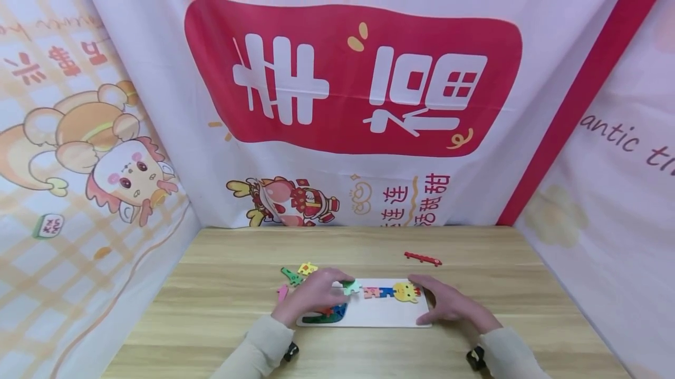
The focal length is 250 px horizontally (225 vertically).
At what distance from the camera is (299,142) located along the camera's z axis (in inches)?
24.40

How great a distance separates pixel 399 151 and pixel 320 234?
0.38 m

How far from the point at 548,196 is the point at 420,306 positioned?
473mm

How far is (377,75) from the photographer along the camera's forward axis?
50.9 cm

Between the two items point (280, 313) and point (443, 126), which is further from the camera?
point (443, 126)

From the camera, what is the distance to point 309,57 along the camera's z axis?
1.627ft

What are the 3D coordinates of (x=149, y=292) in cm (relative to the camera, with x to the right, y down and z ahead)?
(-48.1, 28.6, 62.9)

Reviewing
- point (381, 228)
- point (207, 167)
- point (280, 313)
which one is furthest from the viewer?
point (381, 228)

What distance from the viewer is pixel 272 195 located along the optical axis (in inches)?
29.33

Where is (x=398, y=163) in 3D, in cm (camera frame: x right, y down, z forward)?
(14.2, -7.4, 65.2)

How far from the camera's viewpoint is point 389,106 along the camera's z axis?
54.5 cm

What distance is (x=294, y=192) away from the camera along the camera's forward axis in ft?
2.52

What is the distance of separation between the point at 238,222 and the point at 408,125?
0.63 metres

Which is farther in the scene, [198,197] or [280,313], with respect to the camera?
[198,197]

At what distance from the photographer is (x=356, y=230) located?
0.81m

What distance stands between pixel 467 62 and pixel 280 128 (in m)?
0.42

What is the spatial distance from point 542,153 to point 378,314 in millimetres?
604

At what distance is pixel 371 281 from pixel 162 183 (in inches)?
23.13

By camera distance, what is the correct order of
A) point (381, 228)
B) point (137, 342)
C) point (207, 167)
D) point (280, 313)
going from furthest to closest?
point (381, 228) → point (207, 167) → point (137, 342) → point (280, 313)

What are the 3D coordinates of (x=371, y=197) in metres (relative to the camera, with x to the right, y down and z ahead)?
(0.084, 0.027, 0.732)

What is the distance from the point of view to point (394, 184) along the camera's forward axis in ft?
2.29

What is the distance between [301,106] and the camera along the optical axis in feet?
1.83

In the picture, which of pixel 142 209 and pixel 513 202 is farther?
pixel 513 202
